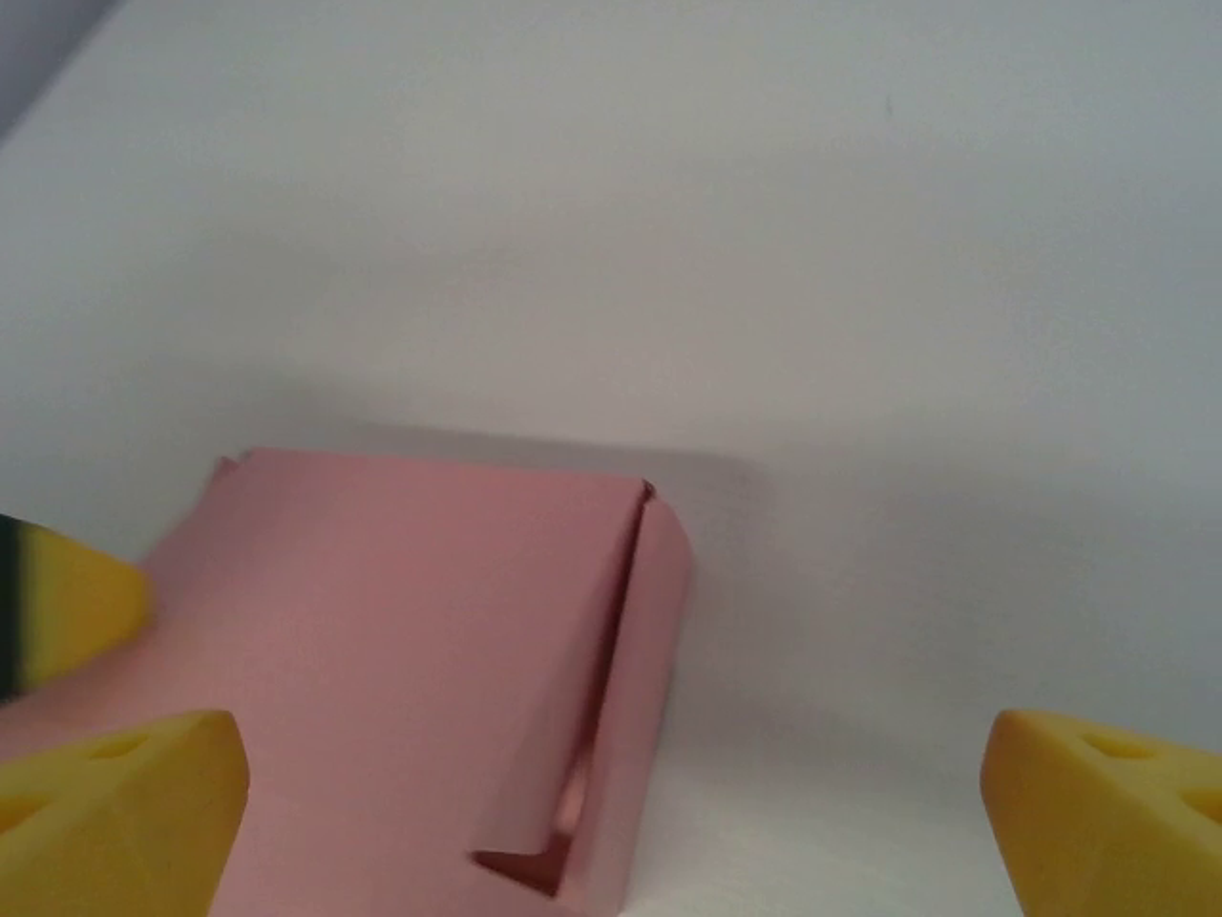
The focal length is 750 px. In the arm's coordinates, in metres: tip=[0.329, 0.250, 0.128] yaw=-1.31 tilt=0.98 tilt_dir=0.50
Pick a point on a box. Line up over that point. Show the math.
Box: pixel (400, 648)
Going straight down, the gripper lands at: (778, 793)
Gap right in the image: about -0.075 m
Gap up in the image: about 0.030 m
Image right, in the arm's axes = (cos(yaw), sin(yaw)) = (cos(-1.31), sin(-1.31)) = (0.258, -0.966)
Image up, in the arm's axes = (-sin(yaw), cos(yaw)) = (0.966, 0.258)
Move = gap right * image right + gap up * image up = -0.075 * (0.258, -0.966) + 0.030 * (0.966, 0.258) = (0.010, 0.080) m
New position = tip + move = (0.329, 0.250) + (0.010, 0.080) = (0.339, 0.330) m
Length of the move = sqrt(0.010^2 + 0.080^2) = 0.081 m
Lined up before moving (within 0.02 m)? 0.081 >= 0.02, so no
